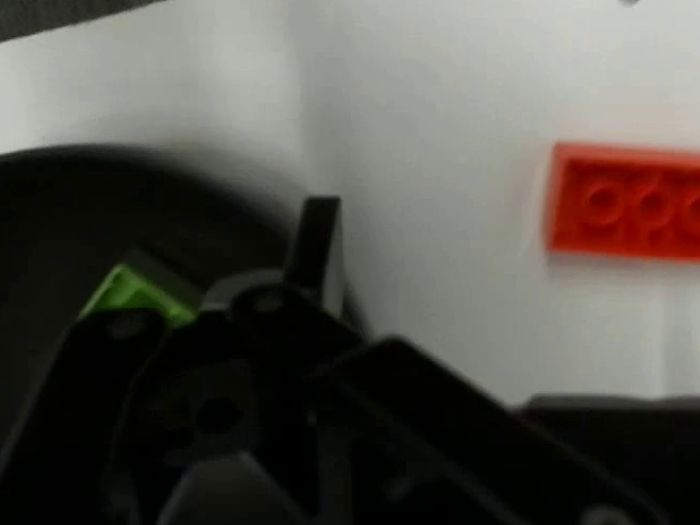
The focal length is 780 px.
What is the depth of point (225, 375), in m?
0.112
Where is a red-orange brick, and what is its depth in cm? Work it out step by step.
Pixel: (653, 207)
Opposite edges: (649, 259), (657, 149)
Apparent span = sqrt((657 - 649)^2 + (259 - 149)^2) = 110 px
Actual span: about 3.7 cm
Depth = focal length * actual span / apparent span = 780 * 3.7 / 110 = 26.2 cm
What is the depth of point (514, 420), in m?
0.084
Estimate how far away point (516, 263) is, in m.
0.284
